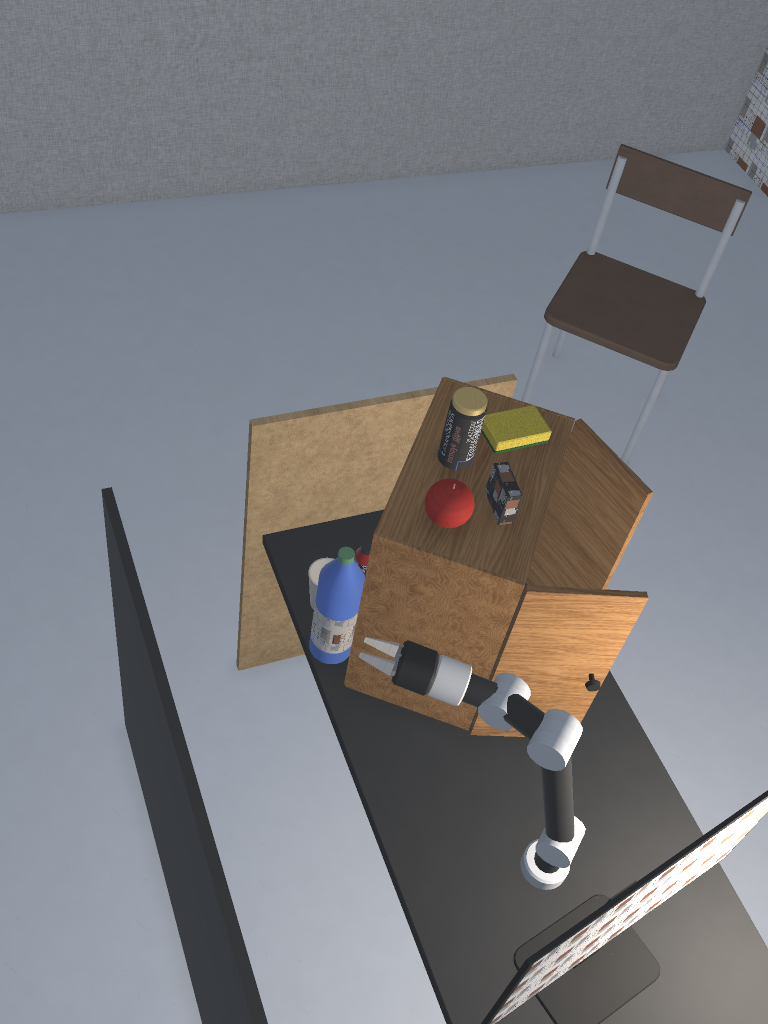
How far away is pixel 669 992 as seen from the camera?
1.874m

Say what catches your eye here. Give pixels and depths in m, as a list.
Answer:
- monitor (623,955): 1.895 m
- jar (462,428): 1.838 m

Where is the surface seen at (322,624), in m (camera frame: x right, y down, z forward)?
(-0.119, 0.217, 2.112)

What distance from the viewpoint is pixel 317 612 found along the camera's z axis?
2105mm

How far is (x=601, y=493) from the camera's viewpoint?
6.761 feet

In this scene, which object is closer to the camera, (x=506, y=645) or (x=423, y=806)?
(x=506, y=645)

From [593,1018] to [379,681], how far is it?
696 mm

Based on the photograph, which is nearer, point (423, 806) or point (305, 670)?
point (423, 806)

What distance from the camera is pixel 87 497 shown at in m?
3.277

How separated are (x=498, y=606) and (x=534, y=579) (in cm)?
54.3

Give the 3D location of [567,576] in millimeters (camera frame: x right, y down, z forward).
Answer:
(379, 133, 2255)

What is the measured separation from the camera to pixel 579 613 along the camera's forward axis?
1826 mm

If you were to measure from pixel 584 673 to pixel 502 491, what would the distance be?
39.7cm

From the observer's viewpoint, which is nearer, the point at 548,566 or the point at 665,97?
the point at 548,566

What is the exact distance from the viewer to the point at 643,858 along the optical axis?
2.025 m

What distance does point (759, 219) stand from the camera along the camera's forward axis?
186.43 inches

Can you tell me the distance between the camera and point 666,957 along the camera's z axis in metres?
1.912

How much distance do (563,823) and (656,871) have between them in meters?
0.318
